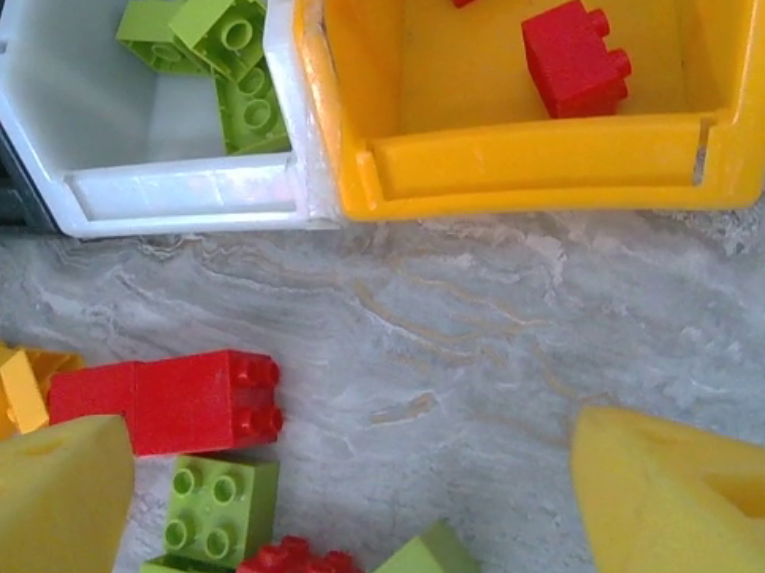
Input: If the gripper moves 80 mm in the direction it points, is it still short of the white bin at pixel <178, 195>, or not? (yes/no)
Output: Yes
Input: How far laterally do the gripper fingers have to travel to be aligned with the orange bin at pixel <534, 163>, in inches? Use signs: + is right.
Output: +2.1
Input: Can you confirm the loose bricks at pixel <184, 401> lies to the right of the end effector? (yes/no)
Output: No
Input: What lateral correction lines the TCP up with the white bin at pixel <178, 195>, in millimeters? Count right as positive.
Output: -61
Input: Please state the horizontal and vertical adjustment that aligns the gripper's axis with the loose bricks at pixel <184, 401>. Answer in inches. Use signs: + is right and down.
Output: (-2.1, +3.0)
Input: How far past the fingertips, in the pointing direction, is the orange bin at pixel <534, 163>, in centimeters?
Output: 9.8
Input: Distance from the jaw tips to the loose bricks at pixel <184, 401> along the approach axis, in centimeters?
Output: 9.1
